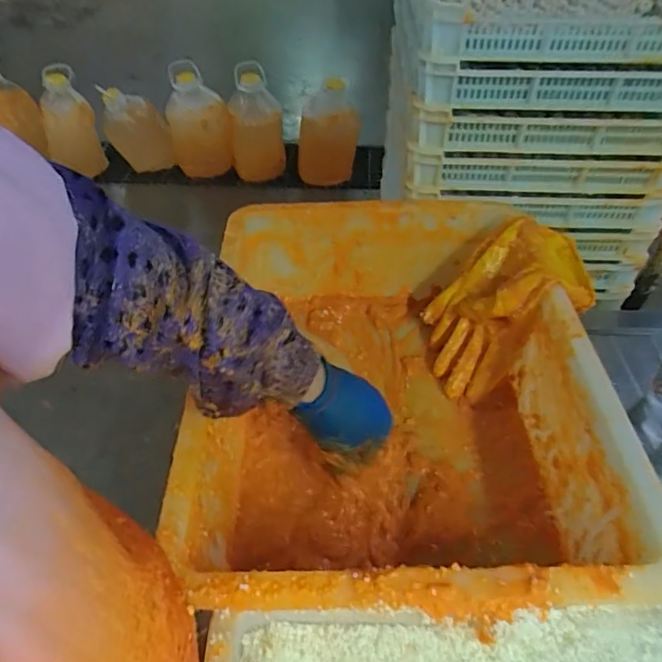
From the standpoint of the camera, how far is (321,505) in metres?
0.557

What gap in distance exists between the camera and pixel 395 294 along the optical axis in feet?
2.822

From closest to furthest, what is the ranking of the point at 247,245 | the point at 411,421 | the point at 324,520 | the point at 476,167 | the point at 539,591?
1. the point at 539,591
2. the point at 324,520
3. the point at 411,421
4. the point at 247,245
5. the point at 476,167

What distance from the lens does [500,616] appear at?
377 mm

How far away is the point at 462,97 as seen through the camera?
84.4cm

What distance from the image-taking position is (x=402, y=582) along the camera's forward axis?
0.376 m

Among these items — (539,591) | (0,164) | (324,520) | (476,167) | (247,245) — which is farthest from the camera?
(476,167)

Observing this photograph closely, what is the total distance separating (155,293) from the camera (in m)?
0.403

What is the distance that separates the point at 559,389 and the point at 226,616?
0.401 meters

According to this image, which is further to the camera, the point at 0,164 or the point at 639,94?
the point at 639,94

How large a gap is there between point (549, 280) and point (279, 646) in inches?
19.05

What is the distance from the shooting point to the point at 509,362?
0.688 m

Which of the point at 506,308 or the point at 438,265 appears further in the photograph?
the point at 438,265

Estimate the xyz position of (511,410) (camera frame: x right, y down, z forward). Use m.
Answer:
(0.230, 0.101, 0.688)

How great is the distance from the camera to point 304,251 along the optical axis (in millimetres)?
823

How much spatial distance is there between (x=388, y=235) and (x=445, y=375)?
235mm

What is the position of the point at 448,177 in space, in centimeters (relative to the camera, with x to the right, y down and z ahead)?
(19.6, -25.5, 89.7)

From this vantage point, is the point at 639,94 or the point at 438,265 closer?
the point at 438,265

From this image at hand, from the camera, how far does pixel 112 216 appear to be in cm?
38.5

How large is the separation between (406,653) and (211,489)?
0.206 metres

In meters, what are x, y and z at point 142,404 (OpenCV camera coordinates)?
(-0.594, 0.232, 1.701)

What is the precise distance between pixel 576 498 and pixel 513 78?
617mm

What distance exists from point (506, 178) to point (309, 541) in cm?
66.1
